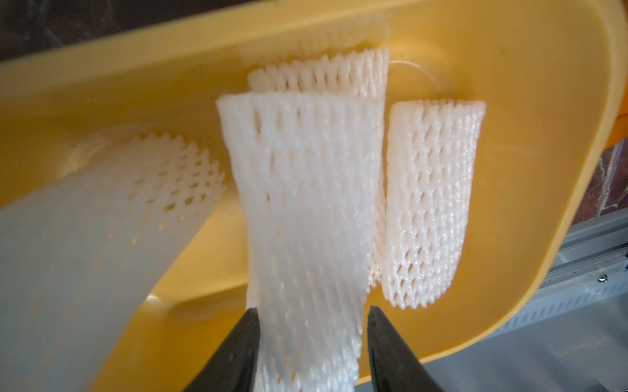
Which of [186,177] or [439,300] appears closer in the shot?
[186,177]

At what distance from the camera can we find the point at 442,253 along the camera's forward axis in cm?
11.6

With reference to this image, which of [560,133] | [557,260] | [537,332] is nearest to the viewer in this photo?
[560,133]

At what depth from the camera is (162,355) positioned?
0.141m

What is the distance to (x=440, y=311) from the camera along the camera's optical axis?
127 millimetres

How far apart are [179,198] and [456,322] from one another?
0.510ft

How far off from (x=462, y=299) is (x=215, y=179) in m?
0.149

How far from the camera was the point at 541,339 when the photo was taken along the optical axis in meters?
0.285

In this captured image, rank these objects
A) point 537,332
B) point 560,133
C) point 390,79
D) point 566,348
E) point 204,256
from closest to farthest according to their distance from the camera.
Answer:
point 560,133 < point 390,79 < point 204,256 < point 537,332 < point 566,348

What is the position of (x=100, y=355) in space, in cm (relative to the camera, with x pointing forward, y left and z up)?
(7.6, 7.3, -5.2)

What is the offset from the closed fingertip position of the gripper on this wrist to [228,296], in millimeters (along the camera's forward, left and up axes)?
(68, 62, -20)

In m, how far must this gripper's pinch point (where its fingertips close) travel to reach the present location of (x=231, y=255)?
0.078

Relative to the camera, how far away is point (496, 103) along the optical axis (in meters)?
0.101

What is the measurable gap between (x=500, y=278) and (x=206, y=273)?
0.176 meters

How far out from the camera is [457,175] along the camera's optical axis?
0.105m

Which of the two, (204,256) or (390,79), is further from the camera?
(204,256)

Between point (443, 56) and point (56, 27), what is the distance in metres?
0.167

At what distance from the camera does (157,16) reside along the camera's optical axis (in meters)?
0.093

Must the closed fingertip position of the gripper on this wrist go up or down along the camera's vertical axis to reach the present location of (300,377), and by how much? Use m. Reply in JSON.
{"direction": "down", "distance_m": 0.020}

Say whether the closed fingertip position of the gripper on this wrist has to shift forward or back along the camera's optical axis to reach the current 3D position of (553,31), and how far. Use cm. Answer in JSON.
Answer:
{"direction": "back", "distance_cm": 2.6}

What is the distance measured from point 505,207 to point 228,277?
0.172 metres

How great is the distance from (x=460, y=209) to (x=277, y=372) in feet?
0.356

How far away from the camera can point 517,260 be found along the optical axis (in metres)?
0.108

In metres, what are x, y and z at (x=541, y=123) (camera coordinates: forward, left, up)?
(0.087, -0.091, 0.027)

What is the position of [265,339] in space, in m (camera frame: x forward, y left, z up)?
(0.087, 0.019, -0.054)

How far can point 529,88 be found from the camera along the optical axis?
0.280 feet

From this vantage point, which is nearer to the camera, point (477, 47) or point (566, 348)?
point (477, 47)
